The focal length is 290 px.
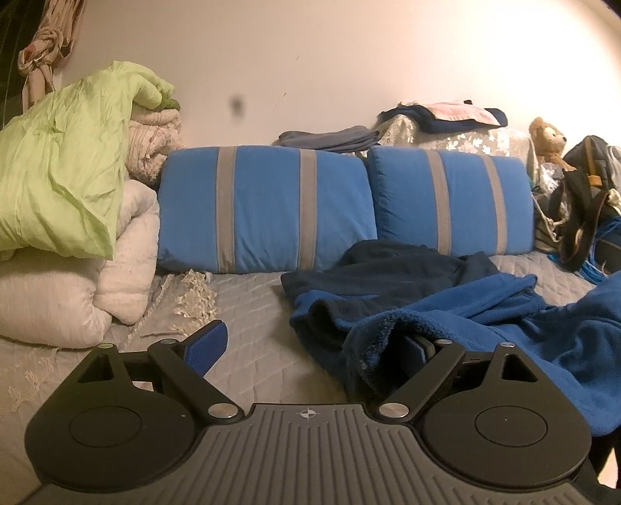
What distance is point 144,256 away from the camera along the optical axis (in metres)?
0.51

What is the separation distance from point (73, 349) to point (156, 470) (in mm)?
482

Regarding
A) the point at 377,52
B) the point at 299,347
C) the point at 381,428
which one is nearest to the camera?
the point at 381,428

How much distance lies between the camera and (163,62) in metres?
0.83

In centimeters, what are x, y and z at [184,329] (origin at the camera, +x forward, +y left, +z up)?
(43.9, 21.0, -11.9)

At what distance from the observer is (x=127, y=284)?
44.8 cm

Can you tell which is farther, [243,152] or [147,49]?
[147,49]

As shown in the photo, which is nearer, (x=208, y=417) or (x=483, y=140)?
(x=208, y=417)

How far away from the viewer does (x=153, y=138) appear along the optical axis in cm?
58.4

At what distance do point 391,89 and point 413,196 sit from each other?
1.721 feet

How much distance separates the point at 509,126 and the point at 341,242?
3.432ft

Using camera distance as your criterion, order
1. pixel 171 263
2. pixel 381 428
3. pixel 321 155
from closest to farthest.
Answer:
1. pixel 381 428
2. pixel 171 263
3. pixel 321 155

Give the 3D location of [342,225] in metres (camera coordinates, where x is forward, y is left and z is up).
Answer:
(0.685, -0.080, 0.080)

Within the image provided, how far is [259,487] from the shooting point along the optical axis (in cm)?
3.8

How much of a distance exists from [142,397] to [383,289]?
1.598 feet

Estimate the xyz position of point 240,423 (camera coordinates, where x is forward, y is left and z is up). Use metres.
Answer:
(0.055, 0.015, -0.037)

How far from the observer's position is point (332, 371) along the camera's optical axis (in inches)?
13.82

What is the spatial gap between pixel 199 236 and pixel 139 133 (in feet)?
1.00

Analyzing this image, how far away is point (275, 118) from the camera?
0.94m

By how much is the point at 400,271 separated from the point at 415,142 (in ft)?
1.55

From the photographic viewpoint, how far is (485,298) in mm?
412

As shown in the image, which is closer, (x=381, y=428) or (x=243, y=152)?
(x=381, y=428)

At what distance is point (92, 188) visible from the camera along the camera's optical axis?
301 mm
